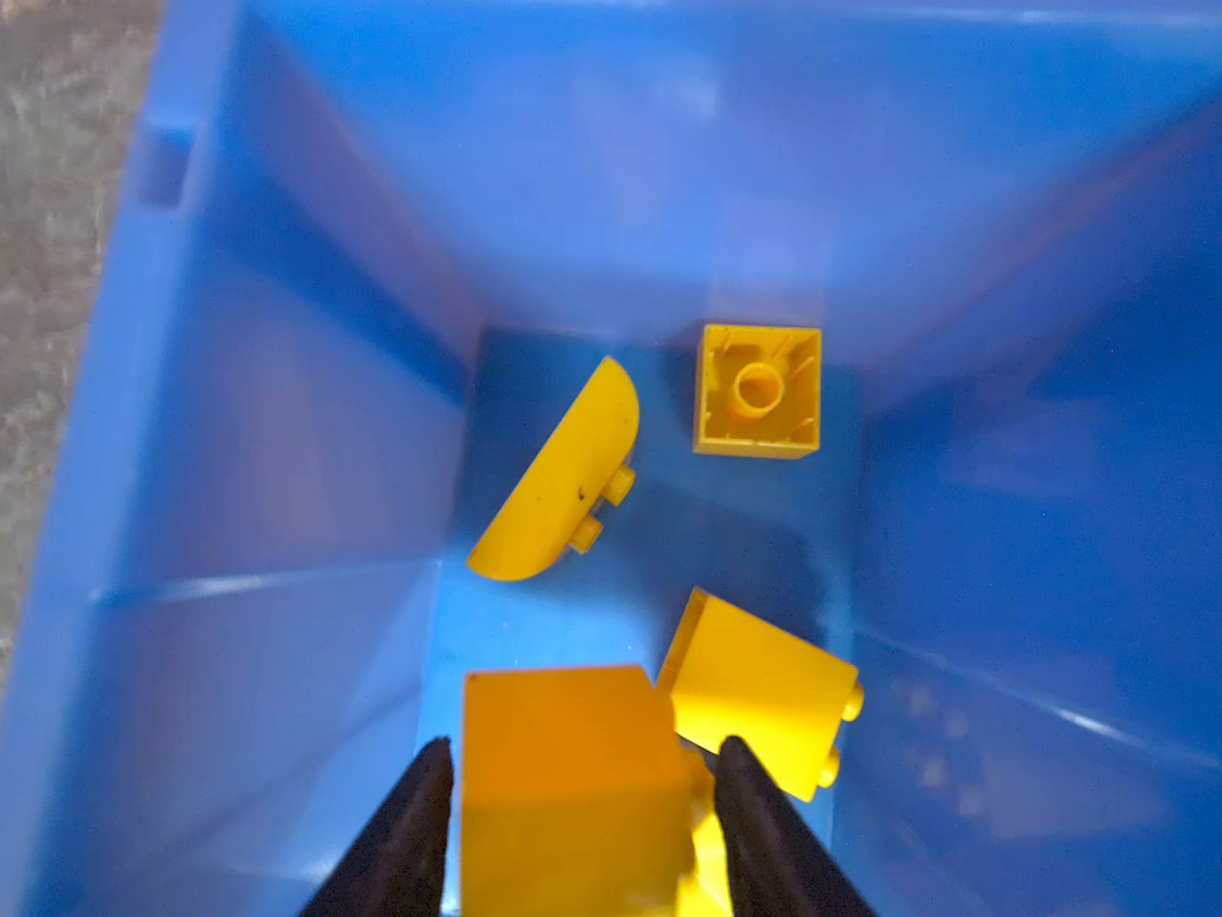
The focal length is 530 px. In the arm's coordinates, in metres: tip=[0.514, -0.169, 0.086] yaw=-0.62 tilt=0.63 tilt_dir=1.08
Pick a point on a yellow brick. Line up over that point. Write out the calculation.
Yellow brick: at (569, 813)
Going straight down, the gripper lands at: (579, 772)
Offset right in the image ≈ 0.000 m
Offset up in the image ≈ 0.000 m
Image right, in the arm's axes = (cos(yaw), sin(yaw)) = (cos(-0.62), sin(-0.62)) = (0.814, -0.581)
Image up, in the arm's axes = (-sin(yaw), cos(yaw)) = (0.581, 0.814)
Move = offset right * image right + offset up * image up = 0.000 * (0.814, -0.581) + 0.000 * (0.581, 0.814) = (0.000, 0.000) m
New position = tip + move = (0.514, -0.169) + (0.000, 0.000) = (0.514, -0.169) m
Distance to move = sqrt(0.000^2 + 0.000^2) = 0.000 m
Lined up to begin with (within 0.02 m)? 0.000 < 0.02, so yes
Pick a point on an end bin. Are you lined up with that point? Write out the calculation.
End bin: at (293, 408)
Going straight down, the gripper lands at: (579, 772)
Offset right in the image ≈ -0.049 m
Offset up in the image ≈ 0.061 m
Image right, in the arm's axes = (cos(yaw), sin(yaw)) = (cos(-0.62), sin(-0.62)) = (0.814, -0.581)
Image up, in the arm's axes = (-sin(yaw), cos(yaw)) = (0.581, 0.814)
Move = offset right * image right + offset up * image up = -0.049 * (0.814, -0.581) + 0.061 * (0.581, 0.814) = (-0.004, 0.078) m
New position = tip + move = (0.514, -0.169) + (-0.004, 0.078) = (0.510, -0.091) m
Distance to move = sqrt((-0.004)^2 + 0.078^2) = 0.078 m
Lined up (within 0.02 m)? 0.078 >= 0.02, so no
